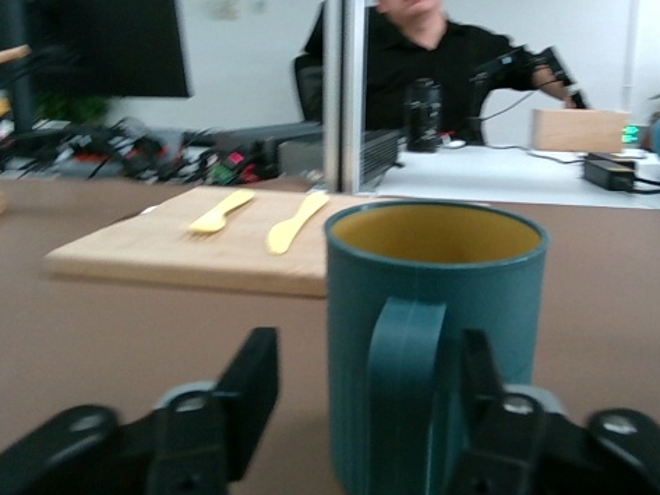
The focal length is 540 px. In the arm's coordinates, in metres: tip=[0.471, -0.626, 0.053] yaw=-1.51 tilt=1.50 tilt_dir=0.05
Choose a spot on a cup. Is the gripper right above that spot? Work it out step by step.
Cup: at (434, 304)
Where the gripper would land: (367, 421)
Gap right in the picture ≈ 0.019 m
Gap up in the picture ≈ 0.002 m
Picture right, in the arm's axes = (cos(yaw), sin(yaw)) = (cos(-1.51), sin(-1.51)) = (0.061, -0.998)
Picture up, in the arm's axes = (-sin(yaw), cos(yaw)) = (0.998, 0.061)
Move = gap right · picture right + gap up · picture up = 0.019 · (0.061, -0.998) + 0.002 · (0.998, 0.061) = (0.003, -0.019) m
New position = tip + move = (0.471, -0.626) + (0.003, -0.019) = (0.474, -0.645) m
Length of the move = √(0.003² + (-0.019)²) = 0.019 m
Lined up (within 0.02 m)? 0.019 < 0.02, so yes
